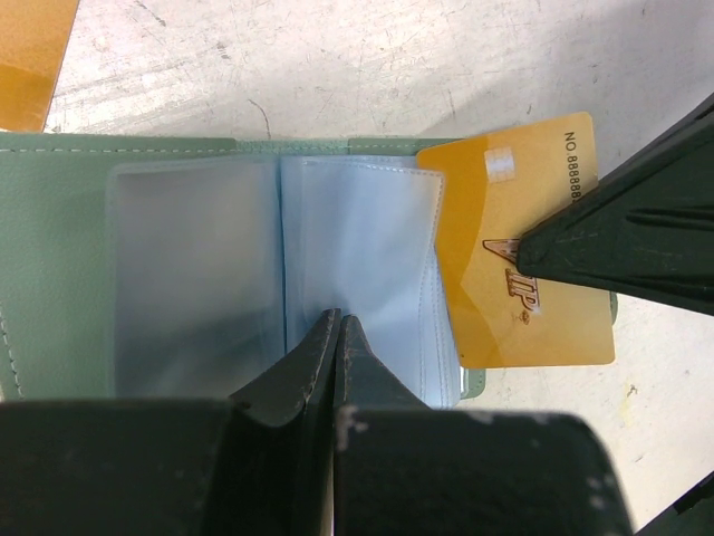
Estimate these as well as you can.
Distance from the spot at x=210, y=106 to the spot at x=605, y=303? Give it in m. Reply in plain English. -> The distance from the spot at x=605, y=303 to the spot at x=210, y=106 is 0.139m.
quick check: the spot at x=447, y=290 or the spot at x=158, y=178 closer to cam? Reply in plain English. -> Of the spot at x=447, y=290 and the spot at x=158, y=178, nearest the camera position is the spot at x=158, y=178.
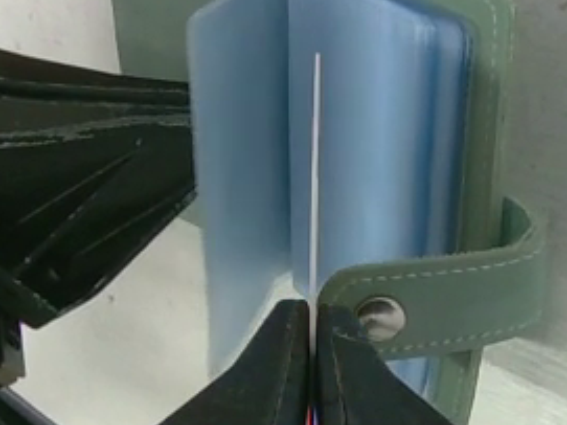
Distance from the spot at x=501, y=260 to the spot at x=155, y=292? Give it in m. Reply in plain English. -> The distance from the spot at x=155, y=292 to the spot at x=501, y=260 is 0.201m.
quick check: the spot at x=210, y=91 or the spot at x=155, y=292 closer to cam? Reply in plain English. -> Of the spot at x=210, y=91 and the spot at x=155, y=292, nearest the camera position is the spot at x=210, y=91.
